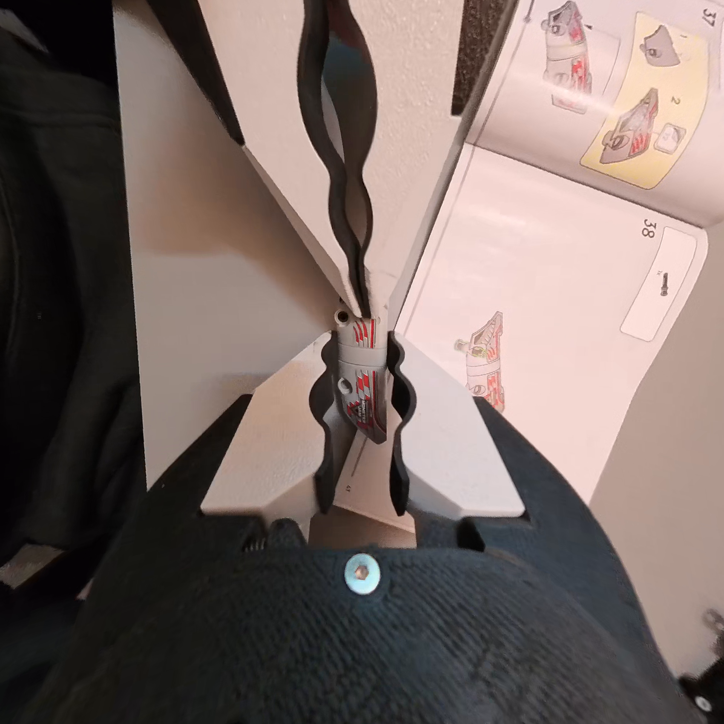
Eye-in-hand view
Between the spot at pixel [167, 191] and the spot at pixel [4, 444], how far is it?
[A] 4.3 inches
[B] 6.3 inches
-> B
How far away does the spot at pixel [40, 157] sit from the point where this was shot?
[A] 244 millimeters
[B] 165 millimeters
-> B
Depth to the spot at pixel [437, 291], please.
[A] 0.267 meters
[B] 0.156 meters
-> B
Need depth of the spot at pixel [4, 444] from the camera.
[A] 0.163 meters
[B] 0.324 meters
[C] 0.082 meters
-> A
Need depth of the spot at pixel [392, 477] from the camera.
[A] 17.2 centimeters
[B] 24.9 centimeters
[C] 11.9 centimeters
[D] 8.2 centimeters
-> D
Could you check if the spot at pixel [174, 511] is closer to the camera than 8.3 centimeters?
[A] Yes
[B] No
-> A
